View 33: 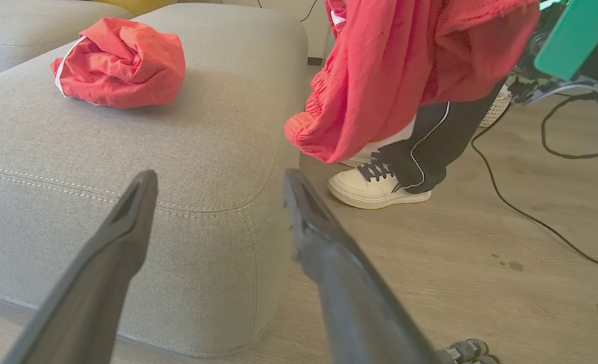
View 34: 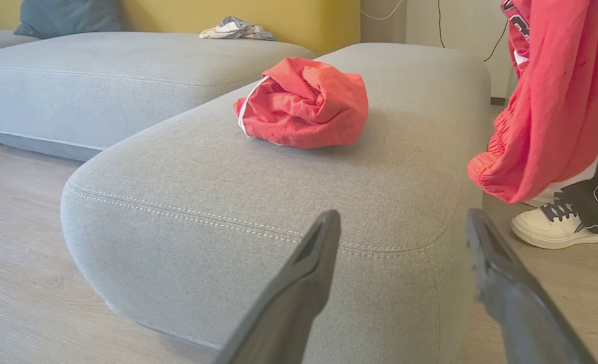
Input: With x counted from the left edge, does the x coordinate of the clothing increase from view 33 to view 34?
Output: yes
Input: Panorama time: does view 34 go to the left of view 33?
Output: yes
